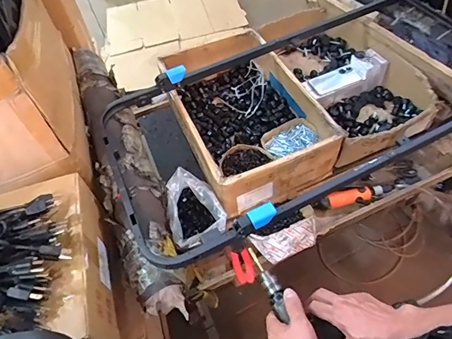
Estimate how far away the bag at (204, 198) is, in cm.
88.9
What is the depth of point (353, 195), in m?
0.971
